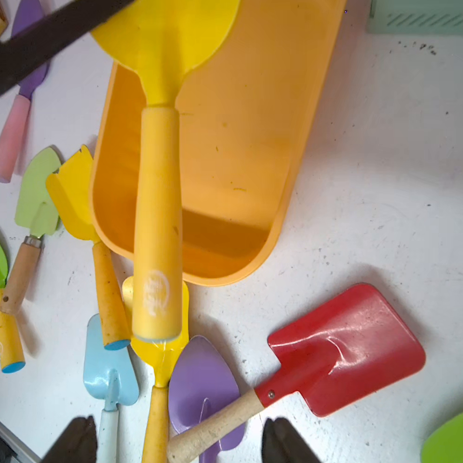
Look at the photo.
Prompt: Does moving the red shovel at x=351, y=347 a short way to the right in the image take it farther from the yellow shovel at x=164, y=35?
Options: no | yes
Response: yes

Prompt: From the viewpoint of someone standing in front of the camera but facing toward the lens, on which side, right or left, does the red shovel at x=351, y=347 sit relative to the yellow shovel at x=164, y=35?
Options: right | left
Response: left

